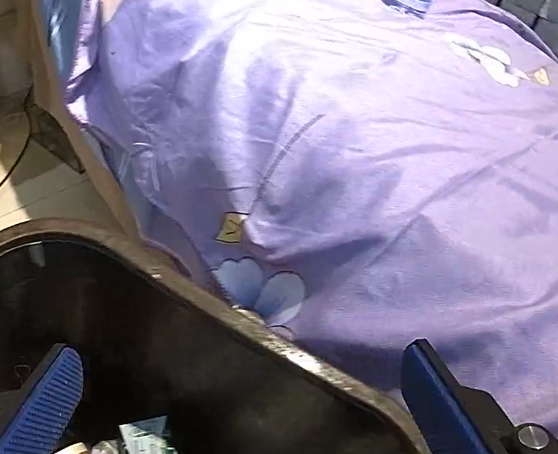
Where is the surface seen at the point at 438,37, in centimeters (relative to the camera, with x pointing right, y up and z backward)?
(21.1, 24.5, -51.7)

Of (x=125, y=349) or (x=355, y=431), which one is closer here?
(x=355, y=431)

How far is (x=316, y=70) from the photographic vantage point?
33.5cm

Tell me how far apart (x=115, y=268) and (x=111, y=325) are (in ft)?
0.193

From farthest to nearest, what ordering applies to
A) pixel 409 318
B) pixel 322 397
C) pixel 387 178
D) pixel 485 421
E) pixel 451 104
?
pixel 451 104
pixel 387 178
pixel 409 318
pixel 322 397
pixel 485 421

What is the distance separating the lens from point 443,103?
0.362 m

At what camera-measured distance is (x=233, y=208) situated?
33.4 cm

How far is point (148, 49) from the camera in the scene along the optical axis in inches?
15.53

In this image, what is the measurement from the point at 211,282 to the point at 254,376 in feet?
0.517

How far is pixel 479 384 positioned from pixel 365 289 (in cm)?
9.1

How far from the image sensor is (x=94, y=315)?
0.278m

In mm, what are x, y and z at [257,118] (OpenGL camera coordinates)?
(-15, 80, -324)

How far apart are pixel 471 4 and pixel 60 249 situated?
70.6cm

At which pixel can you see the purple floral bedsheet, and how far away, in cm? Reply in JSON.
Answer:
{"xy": [351, 146], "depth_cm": 29.7}

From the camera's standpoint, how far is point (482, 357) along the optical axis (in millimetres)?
225

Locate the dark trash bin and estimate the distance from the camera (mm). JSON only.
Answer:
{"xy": [314, 371], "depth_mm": 221}

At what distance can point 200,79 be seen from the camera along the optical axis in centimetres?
34.8

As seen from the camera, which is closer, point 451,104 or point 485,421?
point 485,421

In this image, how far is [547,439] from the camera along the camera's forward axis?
7.0 cm
